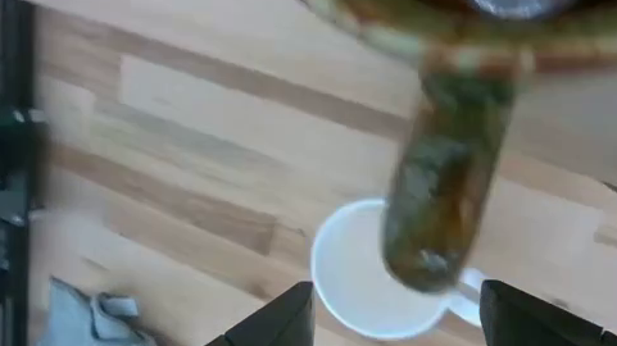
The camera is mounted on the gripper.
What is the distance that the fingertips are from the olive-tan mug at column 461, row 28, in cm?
Approximately 7.1 cm

